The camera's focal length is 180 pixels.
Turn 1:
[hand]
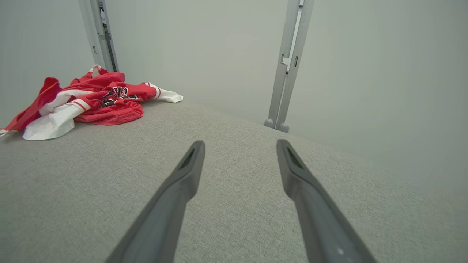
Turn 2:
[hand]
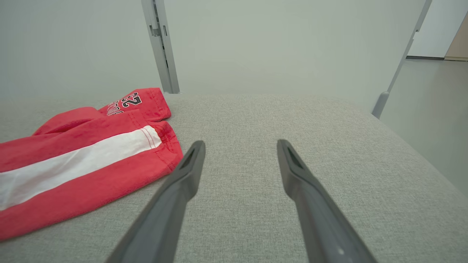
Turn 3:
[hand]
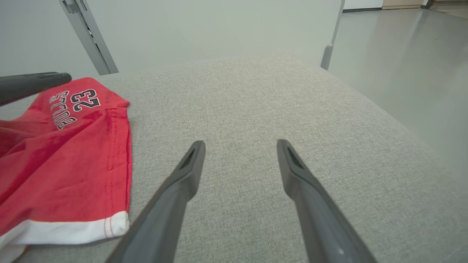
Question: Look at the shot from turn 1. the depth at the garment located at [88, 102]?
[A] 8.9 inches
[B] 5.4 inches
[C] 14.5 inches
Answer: [C] 14.5 inches

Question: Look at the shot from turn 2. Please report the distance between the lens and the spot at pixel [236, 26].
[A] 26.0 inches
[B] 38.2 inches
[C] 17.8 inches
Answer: [A] 26.0 inches

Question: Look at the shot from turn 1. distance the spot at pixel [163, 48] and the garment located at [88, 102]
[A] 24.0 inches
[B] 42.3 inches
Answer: [A] 24.0 inches

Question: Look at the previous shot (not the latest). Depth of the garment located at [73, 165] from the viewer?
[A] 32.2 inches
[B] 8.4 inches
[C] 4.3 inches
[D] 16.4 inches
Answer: [B] 8.4 inches

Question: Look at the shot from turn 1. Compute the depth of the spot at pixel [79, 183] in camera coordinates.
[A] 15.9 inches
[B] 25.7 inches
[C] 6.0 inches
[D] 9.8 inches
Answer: [D] 9.8 inches

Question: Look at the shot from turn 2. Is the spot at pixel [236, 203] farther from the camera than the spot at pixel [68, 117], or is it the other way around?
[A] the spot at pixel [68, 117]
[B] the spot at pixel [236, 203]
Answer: [A] the spot at pixel [68, 117]

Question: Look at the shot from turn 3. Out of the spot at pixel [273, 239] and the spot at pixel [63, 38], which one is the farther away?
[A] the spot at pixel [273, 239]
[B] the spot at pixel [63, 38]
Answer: [B] the spot at pixel [63, 38]

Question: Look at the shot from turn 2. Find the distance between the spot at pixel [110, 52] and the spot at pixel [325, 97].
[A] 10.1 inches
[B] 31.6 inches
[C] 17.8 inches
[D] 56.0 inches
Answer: [B] 31.6 inches

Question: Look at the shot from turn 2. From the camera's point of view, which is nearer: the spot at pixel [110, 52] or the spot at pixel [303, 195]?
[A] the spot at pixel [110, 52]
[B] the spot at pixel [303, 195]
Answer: [B] the spot at pixel [303, 195]

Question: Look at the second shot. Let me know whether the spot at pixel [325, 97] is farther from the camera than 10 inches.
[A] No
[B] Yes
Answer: [B] Yes

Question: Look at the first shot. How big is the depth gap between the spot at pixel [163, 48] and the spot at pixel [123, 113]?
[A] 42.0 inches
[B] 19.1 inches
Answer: [B] 19.1 inches

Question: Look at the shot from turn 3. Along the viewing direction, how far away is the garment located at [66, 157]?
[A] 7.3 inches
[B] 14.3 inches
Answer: [A] 7.3 inches

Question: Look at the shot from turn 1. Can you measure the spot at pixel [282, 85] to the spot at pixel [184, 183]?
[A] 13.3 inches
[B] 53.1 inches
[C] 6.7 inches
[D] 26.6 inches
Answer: [D] 26.6 inches

